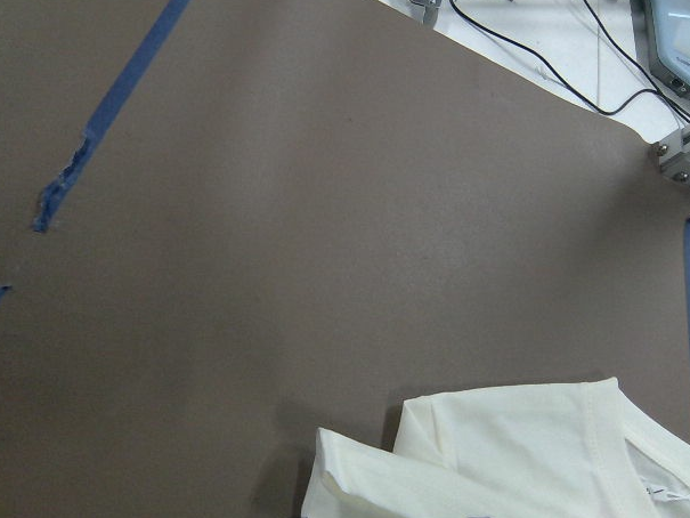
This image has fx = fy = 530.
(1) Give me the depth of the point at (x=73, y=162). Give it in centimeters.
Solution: 25.6 cm
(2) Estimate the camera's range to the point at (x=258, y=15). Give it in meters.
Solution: 0.336 m
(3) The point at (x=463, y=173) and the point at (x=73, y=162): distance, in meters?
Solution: 0.227 m
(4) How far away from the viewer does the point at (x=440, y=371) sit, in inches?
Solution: 11.1 in
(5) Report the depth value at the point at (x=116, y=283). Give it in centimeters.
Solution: 24.1 cm
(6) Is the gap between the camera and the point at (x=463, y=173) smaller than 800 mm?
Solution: Yes
